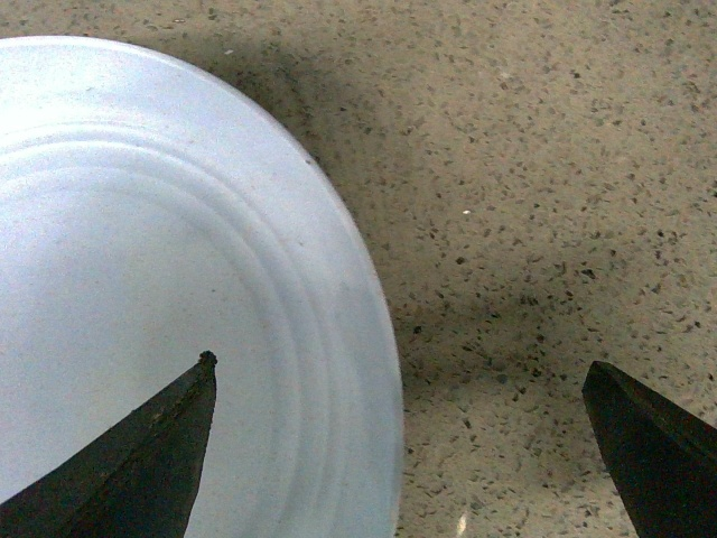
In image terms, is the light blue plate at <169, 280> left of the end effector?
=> Yes
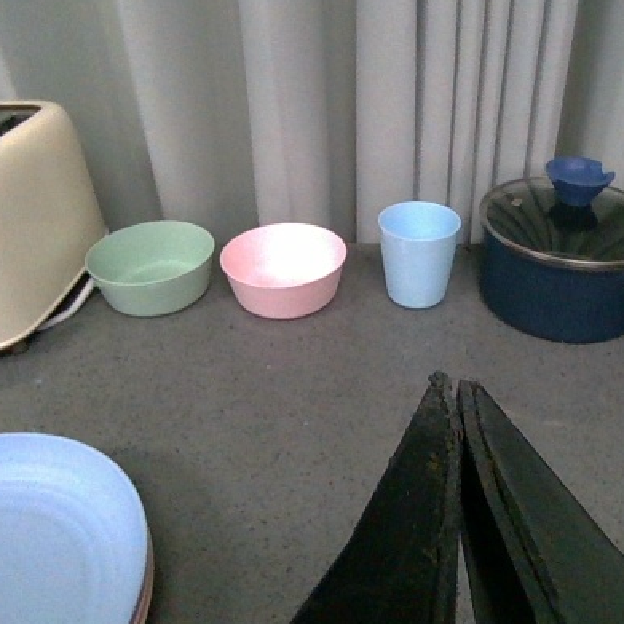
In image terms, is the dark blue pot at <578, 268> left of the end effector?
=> No
